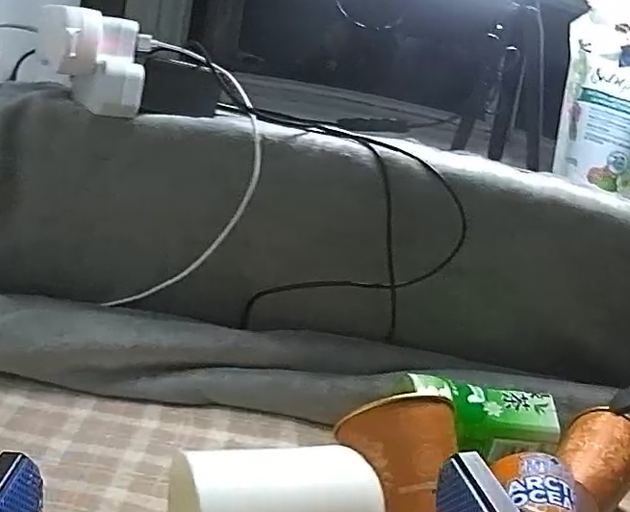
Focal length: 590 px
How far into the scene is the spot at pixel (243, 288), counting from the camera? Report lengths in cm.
Approx. 44.8 centimetres.
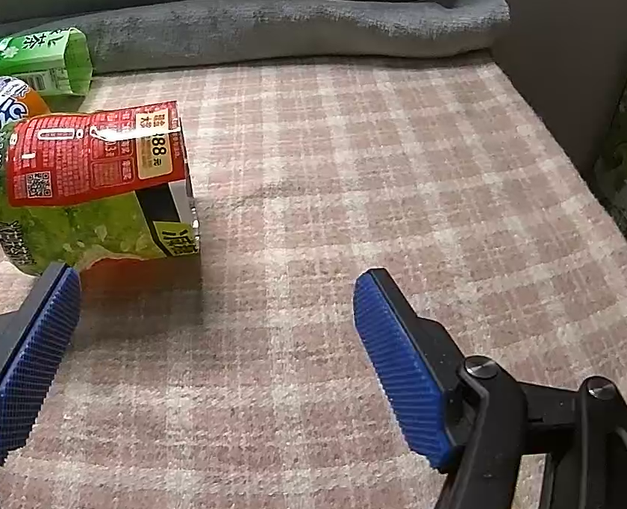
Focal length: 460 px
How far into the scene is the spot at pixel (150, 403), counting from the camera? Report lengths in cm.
Approx. 18.8 centimetres.
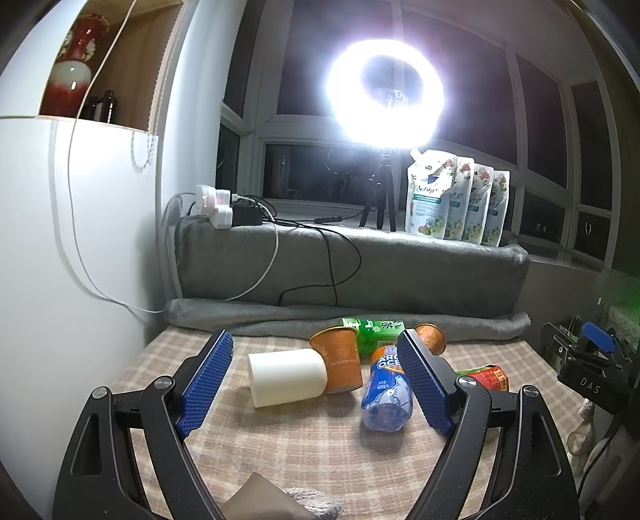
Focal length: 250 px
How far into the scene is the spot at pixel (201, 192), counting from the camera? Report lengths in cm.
Approx. 41.6 centimetres.
